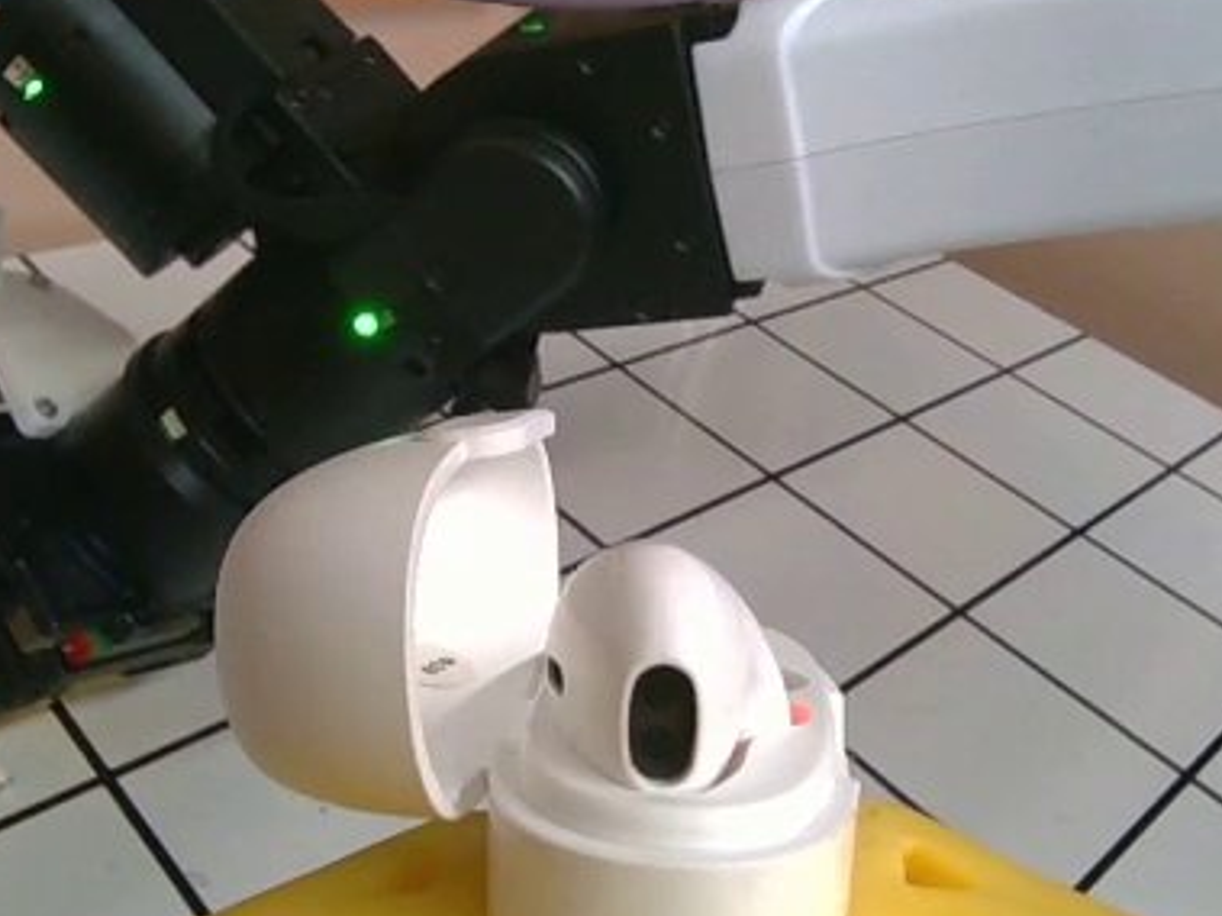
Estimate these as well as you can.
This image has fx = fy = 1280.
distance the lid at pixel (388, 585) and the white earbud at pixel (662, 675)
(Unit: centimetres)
Around 1.5 cm.
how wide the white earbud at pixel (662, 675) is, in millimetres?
Around 12 mm.
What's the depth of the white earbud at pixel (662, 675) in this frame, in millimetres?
Around 68 mm.
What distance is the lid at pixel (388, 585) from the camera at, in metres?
Around 0.067 m.
